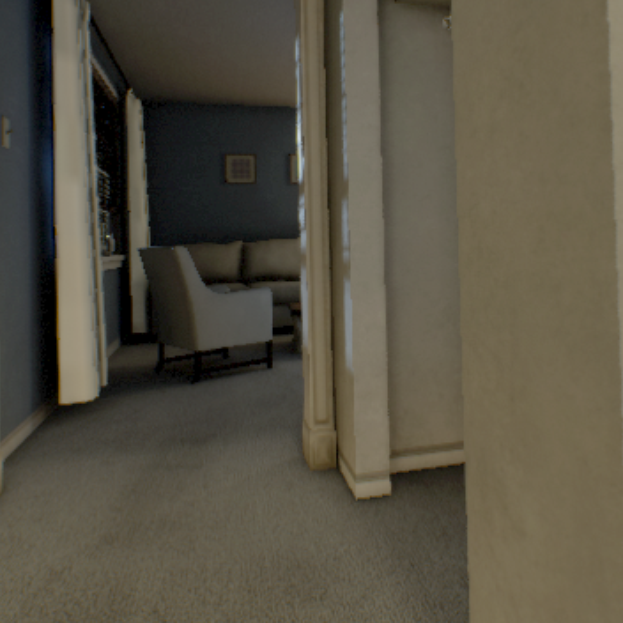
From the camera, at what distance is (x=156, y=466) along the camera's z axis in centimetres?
243

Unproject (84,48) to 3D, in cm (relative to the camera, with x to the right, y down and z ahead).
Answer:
(-125, -148, 313)

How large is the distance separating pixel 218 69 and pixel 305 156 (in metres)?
3.45

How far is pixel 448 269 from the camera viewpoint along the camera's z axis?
2.15m

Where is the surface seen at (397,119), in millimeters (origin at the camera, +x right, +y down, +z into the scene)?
(332, -738, 2054)

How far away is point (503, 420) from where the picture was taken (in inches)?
35.7

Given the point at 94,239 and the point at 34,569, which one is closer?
the point at 34,569

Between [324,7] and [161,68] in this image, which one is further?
[161,68]

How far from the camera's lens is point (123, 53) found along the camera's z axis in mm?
4664

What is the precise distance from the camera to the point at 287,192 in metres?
6.55

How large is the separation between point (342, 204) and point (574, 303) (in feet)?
4.50

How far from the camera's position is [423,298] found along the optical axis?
7.05 feet

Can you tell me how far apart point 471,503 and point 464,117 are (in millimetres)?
696

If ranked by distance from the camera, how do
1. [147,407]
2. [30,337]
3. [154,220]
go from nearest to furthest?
[30,337], [147,407], [154,220]

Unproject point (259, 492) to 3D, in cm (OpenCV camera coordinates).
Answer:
(-16, 61, 211)

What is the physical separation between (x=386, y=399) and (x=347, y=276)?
1.44ft

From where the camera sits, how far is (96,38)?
170 inches

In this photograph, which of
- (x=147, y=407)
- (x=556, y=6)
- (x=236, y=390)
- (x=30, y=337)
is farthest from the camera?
(x=236, y=390)

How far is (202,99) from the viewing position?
6.13 meters

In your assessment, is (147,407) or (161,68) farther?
(161,68)

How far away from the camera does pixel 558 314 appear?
73 centimetres

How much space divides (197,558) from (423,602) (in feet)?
2.11

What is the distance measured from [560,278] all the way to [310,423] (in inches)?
64.9
